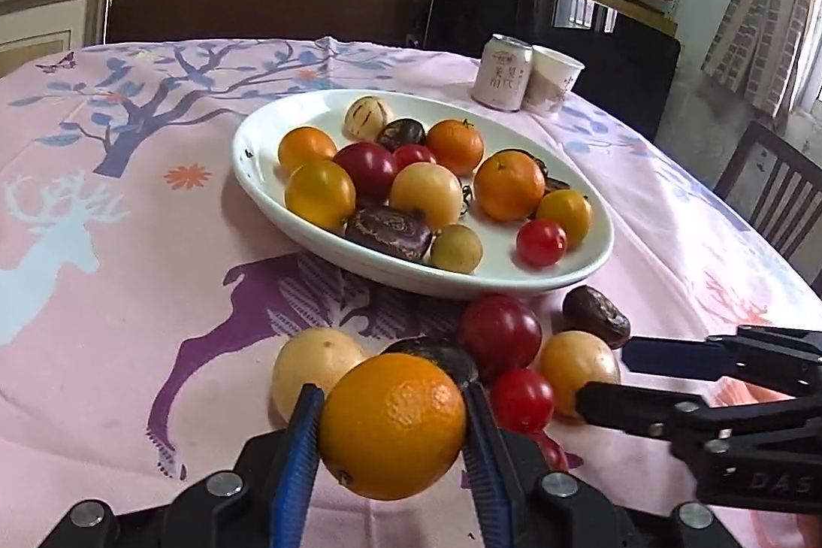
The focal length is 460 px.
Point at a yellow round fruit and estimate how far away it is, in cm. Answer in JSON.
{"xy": [394, 421], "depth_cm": 10.0}
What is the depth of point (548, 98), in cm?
54.1
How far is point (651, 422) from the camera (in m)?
0.142
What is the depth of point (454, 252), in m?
0.236
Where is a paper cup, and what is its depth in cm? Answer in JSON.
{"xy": [553, 71], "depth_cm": 51.6}
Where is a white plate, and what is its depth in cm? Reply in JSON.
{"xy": [256, 140], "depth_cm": 29.1}
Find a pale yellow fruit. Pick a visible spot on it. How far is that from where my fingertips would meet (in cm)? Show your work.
Where the fingertips would meet: at (389, 404), depth ≈ 13.1 cm
Pale yellow fruit: at (319, 357), depth ≈ 15.7 cm
Forward = object depth - fingertip depth = 15.7 - 13.1 = 2.6 cm
Right of the fingertips ≈ -2.4 cm
Down from the fingertips ≈ -1.0 cm
Total distance = √(forward² + right² + down²) = √(2.6² + (-2.4)² + (-1.0)²) = 3.7 cm
